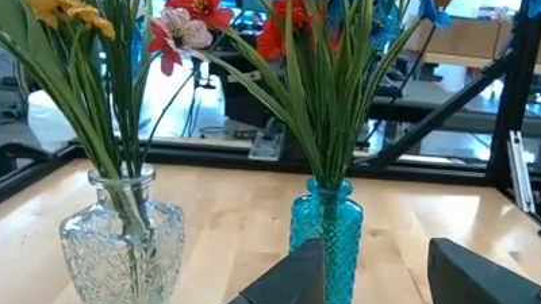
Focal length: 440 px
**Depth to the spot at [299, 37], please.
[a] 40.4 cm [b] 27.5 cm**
b

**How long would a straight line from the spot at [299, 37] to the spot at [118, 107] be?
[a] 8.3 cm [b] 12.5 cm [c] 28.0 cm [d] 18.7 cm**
b

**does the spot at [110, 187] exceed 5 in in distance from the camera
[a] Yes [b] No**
a

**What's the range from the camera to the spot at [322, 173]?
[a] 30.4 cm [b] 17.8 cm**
a

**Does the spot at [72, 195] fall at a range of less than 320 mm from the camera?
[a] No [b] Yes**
a

